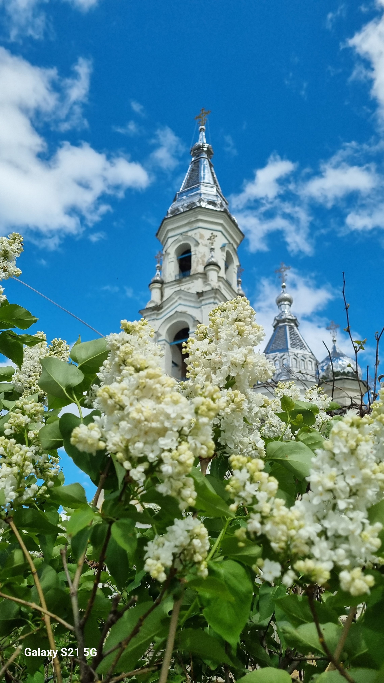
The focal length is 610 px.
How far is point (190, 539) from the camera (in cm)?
53.8
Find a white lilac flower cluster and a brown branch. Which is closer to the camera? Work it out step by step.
White lilac flower cluster: pixel (149, 415), depth ≈ 53.6 cm
Brown branch: pixel (352, 342), depth ≈ 83.1 cm
Compare the depths: 53.6 < 83.1
Closer: white lilac flower cluster
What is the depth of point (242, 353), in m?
0.60
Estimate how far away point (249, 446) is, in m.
0.59
